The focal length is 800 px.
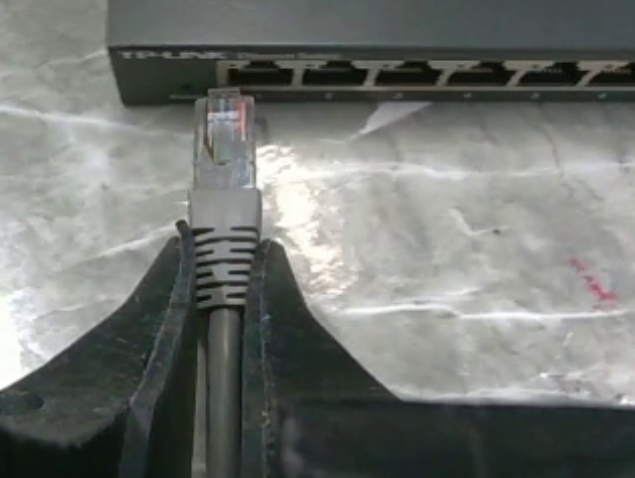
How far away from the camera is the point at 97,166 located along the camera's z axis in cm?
15.8

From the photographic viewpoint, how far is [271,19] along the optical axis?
0.143 metres

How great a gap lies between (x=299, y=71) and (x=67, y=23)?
0.055 metres

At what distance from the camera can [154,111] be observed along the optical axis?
16.2 centimetres

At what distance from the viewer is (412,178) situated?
0.165 meters

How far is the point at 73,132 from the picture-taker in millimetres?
159

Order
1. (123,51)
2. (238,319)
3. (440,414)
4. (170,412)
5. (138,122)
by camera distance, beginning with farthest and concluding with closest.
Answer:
(138,122) > (123,51) > (238,319) > (170,412) > (440,414)

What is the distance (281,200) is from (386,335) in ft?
0.110

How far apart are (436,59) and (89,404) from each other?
98mm

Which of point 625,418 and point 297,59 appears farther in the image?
point 297,59

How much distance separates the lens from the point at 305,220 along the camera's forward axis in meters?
0.160

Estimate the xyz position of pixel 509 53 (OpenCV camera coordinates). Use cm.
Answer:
(3.5, -3.5, 14.8)

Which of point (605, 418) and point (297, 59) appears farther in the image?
point (297, 59)

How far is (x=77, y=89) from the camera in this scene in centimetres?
16.1

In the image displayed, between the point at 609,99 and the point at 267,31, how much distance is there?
0.078m

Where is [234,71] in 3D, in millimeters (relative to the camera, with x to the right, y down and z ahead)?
(-16, -32, 149)

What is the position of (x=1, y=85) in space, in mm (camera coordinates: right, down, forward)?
(-67, -32, 160)

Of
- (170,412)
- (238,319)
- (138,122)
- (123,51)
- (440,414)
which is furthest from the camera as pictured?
(138,122)

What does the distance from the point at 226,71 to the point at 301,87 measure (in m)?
0.017

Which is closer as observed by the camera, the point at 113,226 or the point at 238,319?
the point at 238,319

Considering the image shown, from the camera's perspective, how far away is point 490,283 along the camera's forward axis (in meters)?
0.162

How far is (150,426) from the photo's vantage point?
0.066m
